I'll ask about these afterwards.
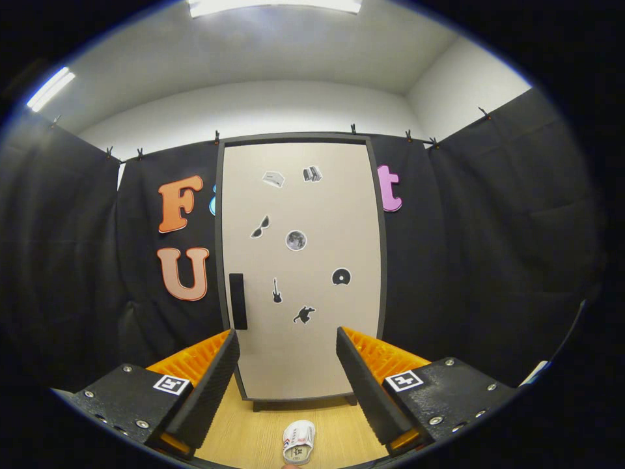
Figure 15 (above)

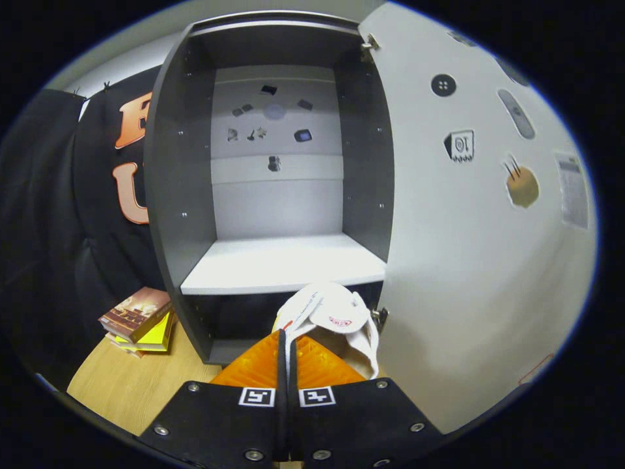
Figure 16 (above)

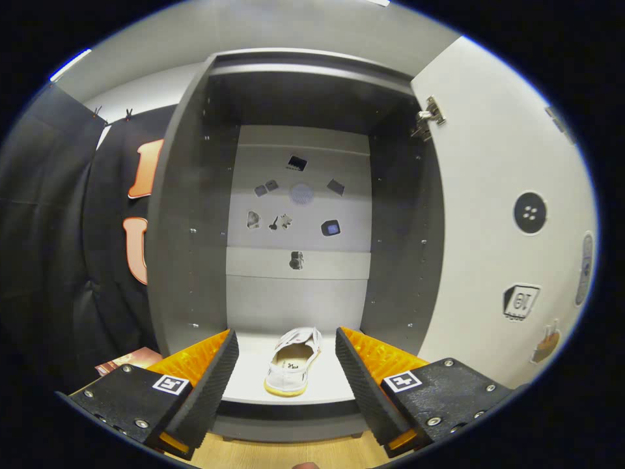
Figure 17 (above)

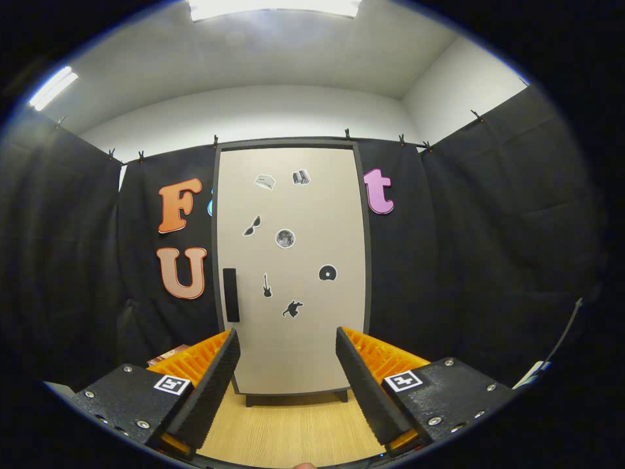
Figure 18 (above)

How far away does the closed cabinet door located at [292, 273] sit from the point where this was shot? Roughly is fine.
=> 47 centimeters.
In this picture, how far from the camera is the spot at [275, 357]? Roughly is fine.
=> 45 centimeters.
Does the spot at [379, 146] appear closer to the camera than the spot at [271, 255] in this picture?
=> No.
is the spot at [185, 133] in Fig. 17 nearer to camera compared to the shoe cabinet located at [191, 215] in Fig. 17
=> Yes.
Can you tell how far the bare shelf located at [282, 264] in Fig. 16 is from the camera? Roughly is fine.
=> 36 centimeters.
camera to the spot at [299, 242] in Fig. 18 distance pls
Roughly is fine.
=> 48 centimeters.
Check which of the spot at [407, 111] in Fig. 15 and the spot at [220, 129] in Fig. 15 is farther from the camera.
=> The spot at [407, 111] in Fig. 15.
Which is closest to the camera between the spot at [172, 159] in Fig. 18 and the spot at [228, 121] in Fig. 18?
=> The spot at [172, 159] in Fig. 18.
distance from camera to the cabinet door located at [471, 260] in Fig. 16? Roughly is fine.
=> 17 centimeters.
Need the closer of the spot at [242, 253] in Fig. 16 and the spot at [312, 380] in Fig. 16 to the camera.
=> The spot at [312, 380] in Fig. 16.
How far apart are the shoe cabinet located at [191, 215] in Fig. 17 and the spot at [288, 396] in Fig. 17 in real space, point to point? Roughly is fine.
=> 33 centimeters.
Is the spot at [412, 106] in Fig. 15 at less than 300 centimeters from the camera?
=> Yes.
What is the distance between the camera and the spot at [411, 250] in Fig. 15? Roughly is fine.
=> 110 centimeters.
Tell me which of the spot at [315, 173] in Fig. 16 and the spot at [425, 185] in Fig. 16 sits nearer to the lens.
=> The spot at [425, 185] in Fig. 16.
